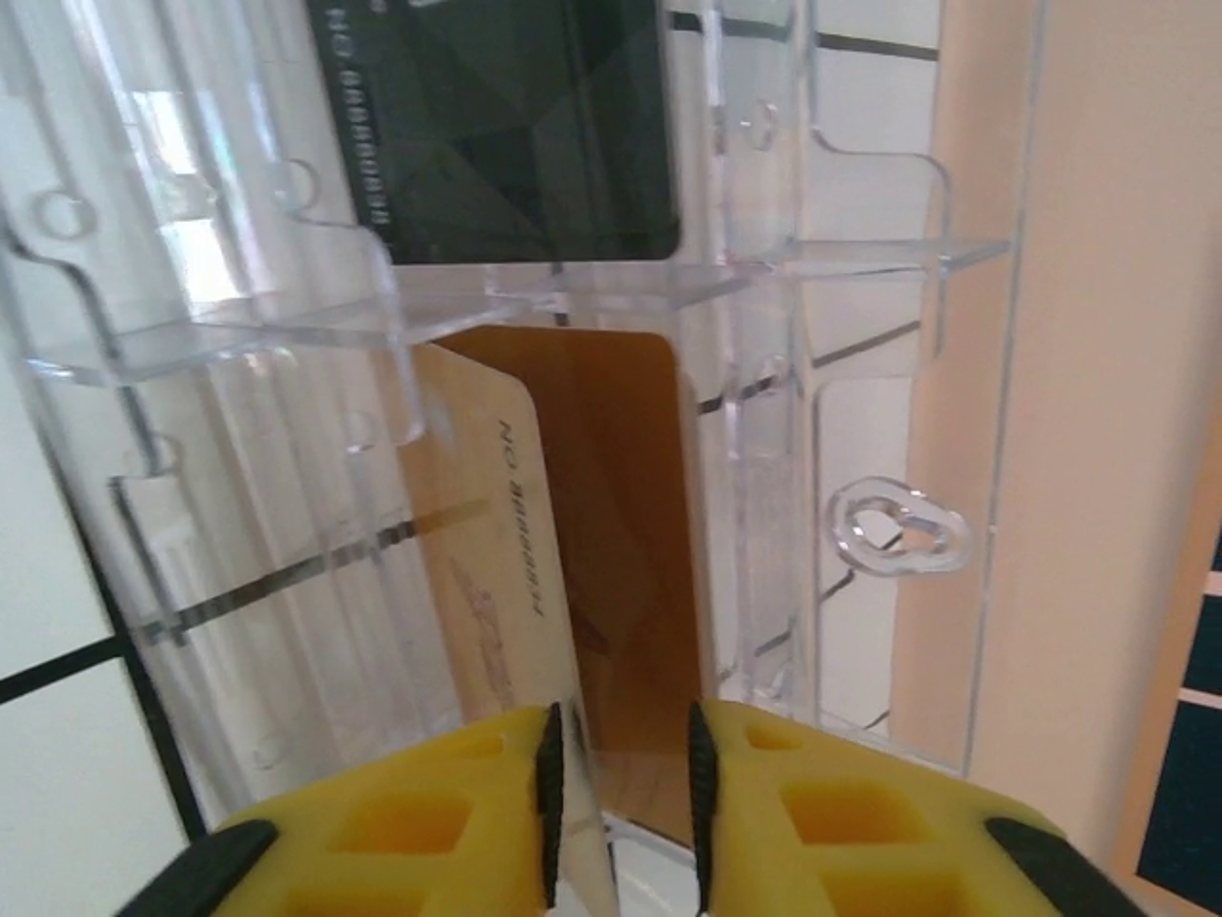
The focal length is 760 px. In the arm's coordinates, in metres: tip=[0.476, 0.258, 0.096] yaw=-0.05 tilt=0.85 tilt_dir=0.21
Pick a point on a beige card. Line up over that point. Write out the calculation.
Beige card: at (485, 554)
Spot straight below the gripper: (515, 684)
Gap right in the picture ≈ 0.004 m
Gap up in the picture ≈ 0.016 m
Picture right, in the arm's axes = (cos(yaw), sin(yaw)) = (cos(-0.05), sin(-0.05)) = (0.999, -0.050)
Picture up, in the arm's axes = (-sin(yaw), cos(yaw)) = (0.050, 0.999)
Move = gap right * picture right + gap up * picture up = 0.004 * (0.999, -0.050) + 0.016 * (0.050, 0.999) = (0.005, 0.016) m
New position = tip + move = (0.476, 0.258) + (0.005, 0.016) = (0.481, 0.274) m
Distance to move = sqrt(0.005^2 + 0.016^2) = 0.017 m
Already lined up (within 0.02 m)? 0.017 < 0.02, so yes
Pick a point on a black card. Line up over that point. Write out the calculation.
Black card: at (514, 117)
Spot straight below the gripper: (515, 684)
Gap right in the picture ≈ 0.003 m
Gap up in the picture ≈ 0.074 m
Picture right, in the arm's axes = (cos(yaw), sin(yaw)) = (cos(-0.05), sin(-0.05)) = (0.999, -0.050)
Picture up, in the arm's axes = (-sin(yaw), cos(yaw)) = (0.050, 0.999)
Move = gap right * picture right + gap up * picture up = 0.003 * (0.999, -0.050) + 0.074 * (0.050, 0.999) = (0.007, 0.074) m
New position = tip + move = (0.476, 0.258) + (0.007, 0.074) = (0.483, 0.332) m
Distance to move = sqrt(0.007^2 + 0.074^2) = 0.074 m
Already lined up (within 0.02 m)? 0.074 >= 0.02, so no
